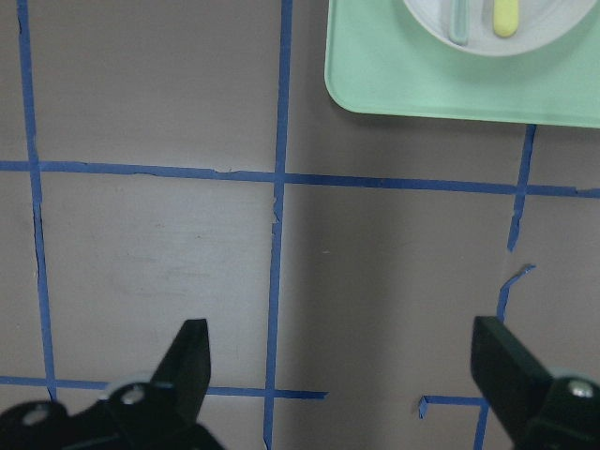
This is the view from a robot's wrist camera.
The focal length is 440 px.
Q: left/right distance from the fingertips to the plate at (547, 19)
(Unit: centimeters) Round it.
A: right by 20 centimetres
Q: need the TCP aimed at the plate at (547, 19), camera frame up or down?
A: up
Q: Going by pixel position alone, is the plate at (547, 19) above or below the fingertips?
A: above
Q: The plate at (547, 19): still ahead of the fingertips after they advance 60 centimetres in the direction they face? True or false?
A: false
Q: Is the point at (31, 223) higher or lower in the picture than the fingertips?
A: higher
